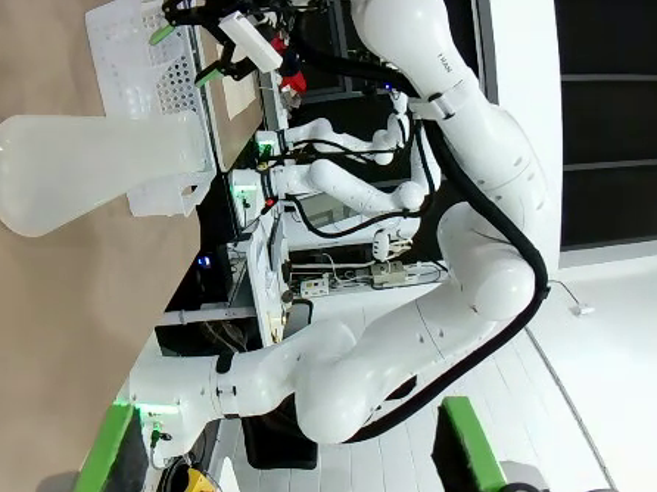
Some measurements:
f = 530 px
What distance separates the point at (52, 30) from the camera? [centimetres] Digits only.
46.4
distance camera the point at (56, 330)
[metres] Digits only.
0.431
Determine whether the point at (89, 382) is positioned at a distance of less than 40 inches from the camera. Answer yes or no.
Yes.
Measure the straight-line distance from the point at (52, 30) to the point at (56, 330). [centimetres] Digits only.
30.4
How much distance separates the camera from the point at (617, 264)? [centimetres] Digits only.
472.5
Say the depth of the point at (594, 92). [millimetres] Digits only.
4163
